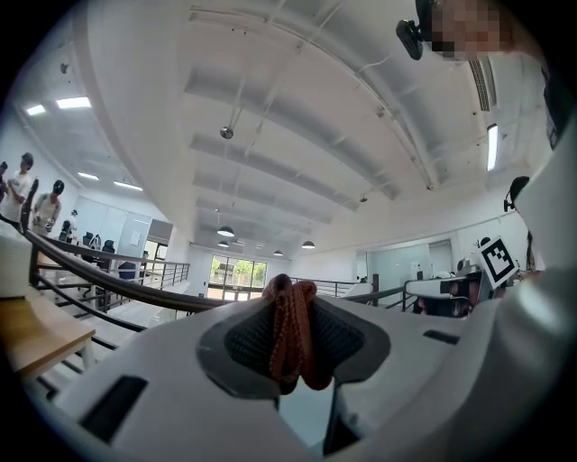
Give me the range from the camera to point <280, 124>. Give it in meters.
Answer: 2.052 m.
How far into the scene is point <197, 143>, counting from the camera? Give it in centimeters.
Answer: 258.6 cm.
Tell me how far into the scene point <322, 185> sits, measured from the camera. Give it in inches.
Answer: 162.3 in.
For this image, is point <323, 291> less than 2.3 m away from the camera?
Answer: No.
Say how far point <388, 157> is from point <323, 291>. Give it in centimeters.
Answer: 536.3 cm.
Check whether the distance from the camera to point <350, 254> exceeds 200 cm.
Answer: Yes.
